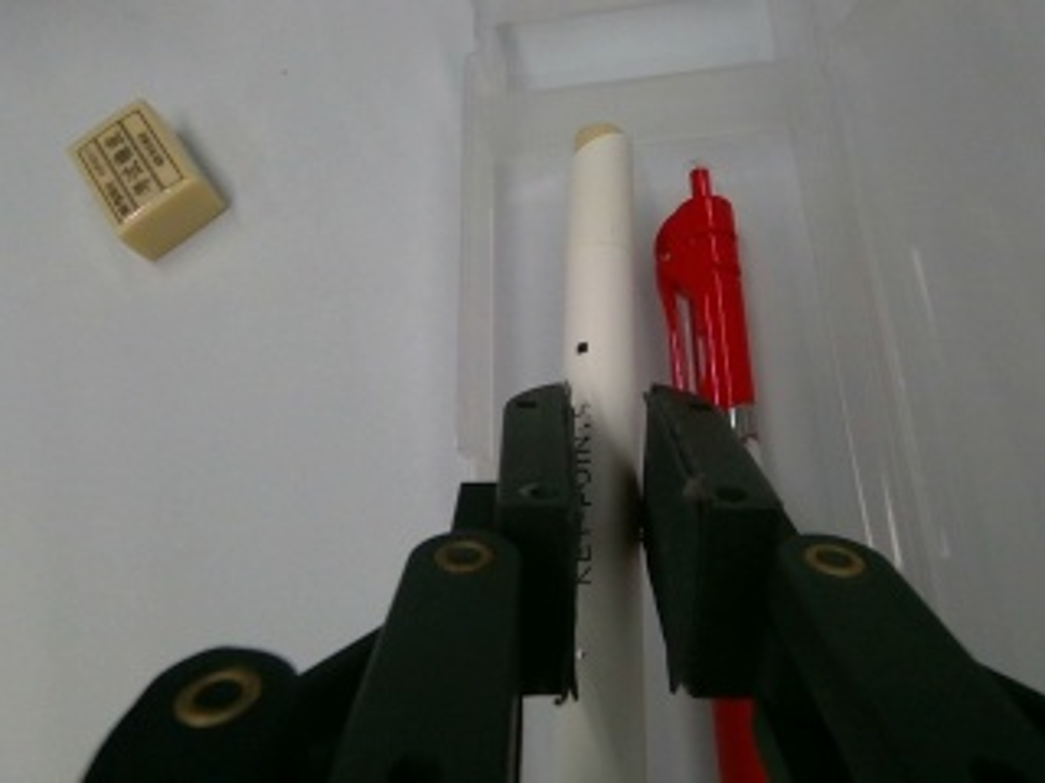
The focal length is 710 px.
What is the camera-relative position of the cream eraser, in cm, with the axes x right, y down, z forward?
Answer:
[-8.8, -4.9, 16.2]
